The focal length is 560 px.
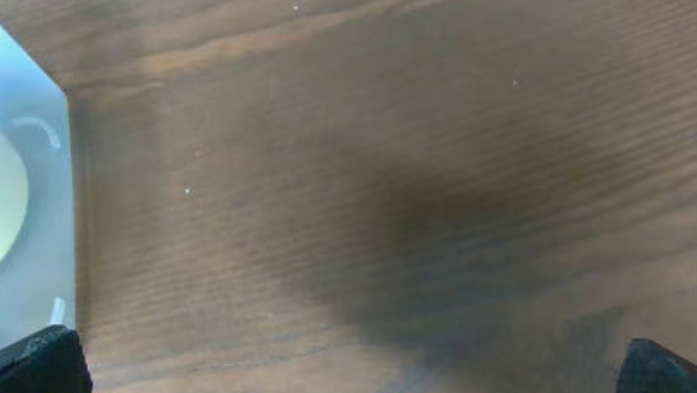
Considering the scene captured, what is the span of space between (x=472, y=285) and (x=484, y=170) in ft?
0.183

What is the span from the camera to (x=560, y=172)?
25.9 cm

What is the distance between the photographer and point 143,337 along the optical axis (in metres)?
0.261

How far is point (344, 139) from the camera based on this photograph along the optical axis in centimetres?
28.4

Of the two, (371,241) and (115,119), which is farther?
(115,119)

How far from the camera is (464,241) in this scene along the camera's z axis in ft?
0.834

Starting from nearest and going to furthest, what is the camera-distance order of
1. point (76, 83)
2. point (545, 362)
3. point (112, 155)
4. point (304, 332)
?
point (545, 362), point (304, 332), point (112, 155), point (76, 83)

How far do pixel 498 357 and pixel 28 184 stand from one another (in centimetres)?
23.3

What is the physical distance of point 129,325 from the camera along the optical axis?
0.868 ft

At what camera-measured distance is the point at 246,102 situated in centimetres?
30.3

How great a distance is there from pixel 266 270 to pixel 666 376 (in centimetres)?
20.1

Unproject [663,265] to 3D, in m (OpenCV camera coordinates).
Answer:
(0.133, 0.029, 0.236)

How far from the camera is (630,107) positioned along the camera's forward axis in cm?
26.5

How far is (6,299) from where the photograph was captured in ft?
0.819

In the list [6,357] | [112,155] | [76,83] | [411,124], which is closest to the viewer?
[6,357]

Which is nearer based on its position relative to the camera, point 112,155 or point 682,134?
point 682,134

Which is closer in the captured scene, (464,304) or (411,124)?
(464,304)

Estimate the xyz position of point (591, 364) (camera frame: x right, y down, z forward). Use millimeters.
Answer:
(98, 68, 227)

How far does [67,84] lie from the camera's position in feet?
1.076

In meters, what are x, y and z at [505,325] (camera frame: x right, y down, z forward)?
(0.066, 0.054, 0.238)

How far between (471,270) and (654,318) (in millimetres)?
76

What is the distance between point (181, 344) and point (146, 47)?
7.03 inches

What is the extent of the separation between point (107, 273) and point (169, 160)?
6.6 cm
